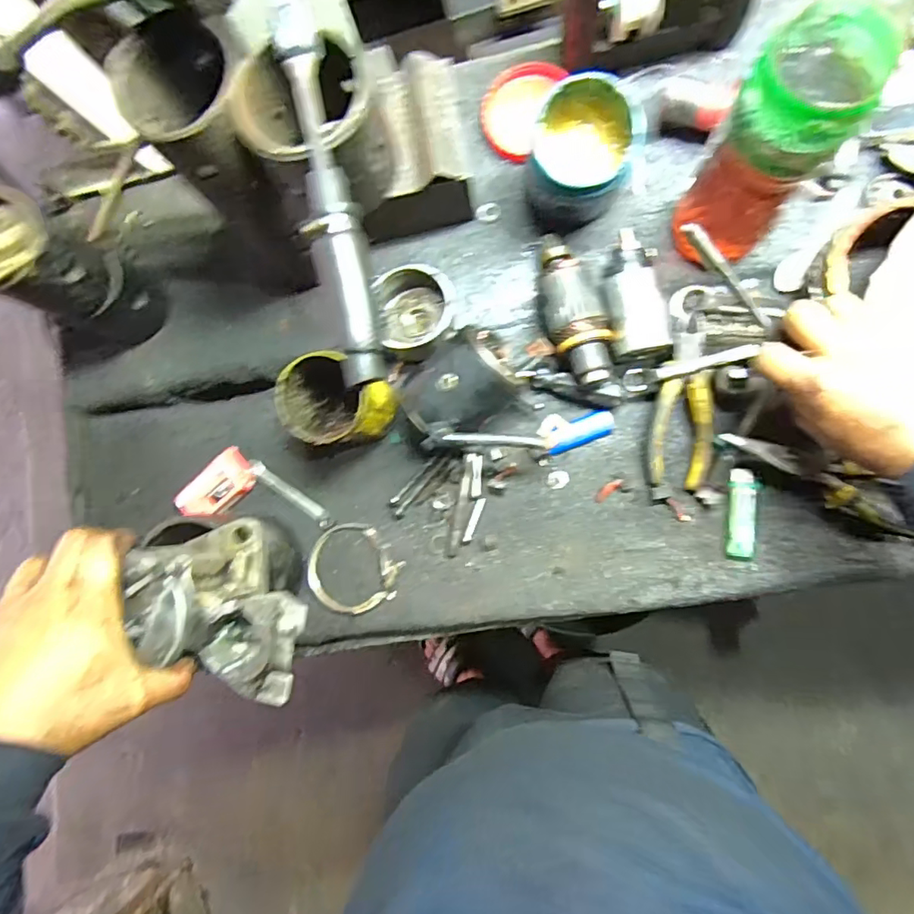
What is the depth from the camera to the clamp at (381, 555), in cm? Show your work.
Opposite edges: (306, 565), (404, 565)
Real size across the line of sight ≈ 9.7 cm
Size in pixels = 404 - 306 = 98 px
Focal length ≈ 540 px
Depth = focal length * real size / size in pixels = 540 * 9.7 / 98 = 53.4 cm
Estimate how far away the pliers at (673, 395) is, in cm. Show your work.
Opposite edges: (683, 314), (670, 502)
Real size across the line of sight ≈ 17.2 cm
Size in pixels = sqrt((683 - 670)^2 + (502 - 314)^2) = 188 px
Depth = focal length * real size / size in pixels = 540 * 17.2 / 188 = 49.4 cm
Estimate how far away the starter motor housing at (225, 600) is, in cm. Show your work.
Opposite edges: (253, 517), (253, 701)
Real size across the line of sight ≈ 13.3 cm
Size in pixels = 701 - 517 = 184 px
Depth = focal length * real size / size in pixels = 540 * 13.3 / 184 = 39.0 cm
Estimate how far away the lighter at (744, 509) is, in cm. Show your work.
Opposite edges: (744, 468), (740, 560)
Real size across the line of sight ≈ 8.4 cm
Size in pixels = sqrt((744 - 740)^2 + (560 - 468)^2) = 92 px
Depth = focal length * real size / size in pixels = 540 * 8.4 / 92 = 49.3 cm
